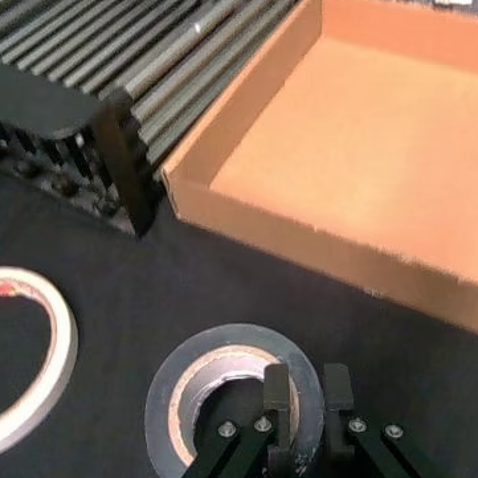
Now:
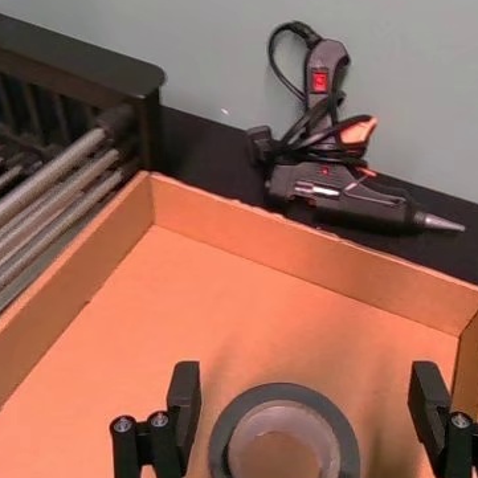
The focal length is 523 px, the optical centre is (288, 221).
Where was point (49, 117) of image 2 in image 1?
out of view
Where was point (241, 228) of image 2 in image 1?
[396, 25]
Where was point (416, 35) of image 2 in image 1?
out of view
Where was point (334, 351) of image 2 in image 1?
[476, 109]
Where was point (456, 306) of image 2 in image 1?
out of view
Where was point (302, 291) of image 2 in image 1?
[446, 74]
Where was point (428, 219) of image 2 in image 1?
out of view
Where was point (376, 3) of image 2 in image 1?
out of view
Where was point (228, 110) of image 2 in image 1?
out of view
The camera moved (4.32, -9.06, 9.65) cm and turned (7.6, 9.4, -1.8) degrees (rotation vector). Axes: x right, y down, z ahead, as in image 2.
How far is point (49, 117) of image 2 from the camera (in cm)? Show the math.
In image 1: out of view, so can't triangulate
Depth ≈ 31.8 cm
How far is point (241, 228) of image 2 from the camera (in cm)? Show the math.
In image 1: (396, 25)
Lens distortion: small
With the camera's turn undone = (396, 25) rotated by (-7.6, -9.4, 1.8) degrees = (311, 106)
Shift in y = 106 - 228 = -122 px
Pixels from centre = 106 - 221 = -115 px
Depth = (focal length · move down - pixels from centre · move ahead) / shift = (523 · (-9.06) - (-115) · 9.65) / (-122) = (-4738.38 - (-1109.75)) / (-122) = -3628.63 / (-122) = 29.7 cm
